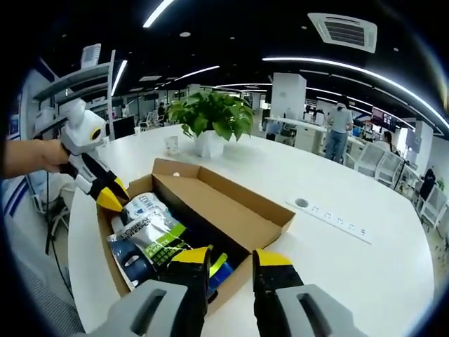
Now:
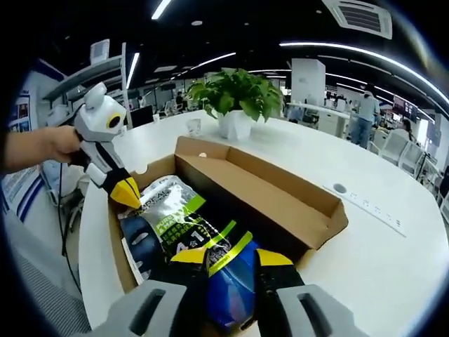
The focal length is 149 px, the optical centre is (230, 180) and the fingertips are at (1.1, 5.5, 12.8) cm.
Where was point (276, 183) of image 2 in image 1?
[241, 201]
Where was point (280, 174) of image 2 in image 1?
[243, 193]
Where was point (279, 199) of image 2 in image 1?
[238, 215]
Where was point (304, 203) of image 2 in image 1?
[263, 217]
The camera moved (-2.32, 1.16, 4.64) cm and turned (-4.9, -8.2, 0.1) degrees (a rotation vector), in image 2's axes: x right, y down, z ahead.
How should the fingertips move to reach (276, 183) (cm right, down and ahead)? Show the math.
In image 1: (241, 201)
Lens distortion: too large to triangulate
Estimated depth ≈ 29.8 cm
Right of the camera ≈ 9.4 cm
Down from the camera ≈ 0.7 cm
Offset = (right, down, depth) − fingertips = (9.4, 0.7, 29.8) − (1.1, 5.5, 12.8) = (8.3, -4.8, 17.0) cm
Between the fingers? no
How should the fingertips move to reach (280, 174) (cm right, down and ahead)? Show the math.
In image 1: (243, 193)
Lens distortion: too large to triangulate
Estimated depth ≈ 29.1 cm
Right of the camera ≈ 10.1 cm
Down from the camera ≈ -1.2 cm
Offset = (right, down, depth) − fingertips = (10.1, -1.2, 29.1) − (1.1, 5.5, 12.8) = (9.0, -6.7, 16.3) cm
Between the fingers? no
